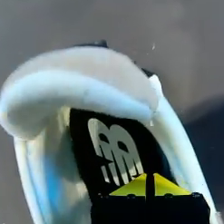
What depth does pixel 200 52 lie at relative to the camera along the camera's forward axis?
15.5 cm

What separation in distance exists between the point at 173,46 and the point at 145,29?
0.031 metres

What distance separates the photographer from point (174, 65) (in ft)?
0.521

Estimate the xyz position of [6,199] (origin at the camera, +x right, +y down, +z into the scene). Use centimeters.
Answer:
(-12.6, 9.9, 18.1)

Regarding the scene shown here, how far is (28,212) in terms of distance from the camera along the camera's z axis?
0.582 ft

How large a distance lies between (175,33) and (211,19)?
42 millimetres

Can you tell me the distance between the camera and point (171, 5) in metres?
0.159

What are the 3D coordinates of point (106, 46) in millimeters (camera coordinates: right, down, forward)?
(-6, -59, 167)

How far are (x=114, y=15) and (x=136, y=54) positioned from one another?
0.046 metres

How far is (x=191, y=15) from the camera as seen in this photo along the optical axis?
0.156 meters

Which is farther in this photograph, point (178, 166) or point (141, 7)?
point (141, 7)

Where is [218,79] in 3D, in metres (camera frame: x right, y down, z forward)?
(0.095, -0.029, 0.153)

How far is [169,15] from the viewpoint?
0.159 metres

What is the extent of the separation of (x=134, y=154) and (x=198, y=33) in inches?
5.06

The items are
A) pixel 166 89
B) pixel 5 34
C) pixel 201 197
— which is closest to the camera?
pixel 201 197

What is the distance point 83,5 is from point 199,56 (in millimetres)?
125

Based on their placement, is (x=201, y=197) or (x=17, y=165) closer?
(x=201, y=197)

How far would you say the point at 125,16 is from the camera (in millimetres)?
165

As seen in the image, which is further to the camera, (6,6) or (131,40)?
(6,6)

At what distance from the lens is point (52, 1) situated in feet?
0.576

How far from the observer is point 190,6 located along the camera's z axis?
0.514ft

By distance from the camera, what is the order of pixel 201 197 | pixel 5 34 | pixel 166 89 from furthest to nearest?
pixel 5 34 → pixel 166 89 → pixel 201 197

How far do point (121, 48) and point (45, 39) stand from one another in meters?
0.079
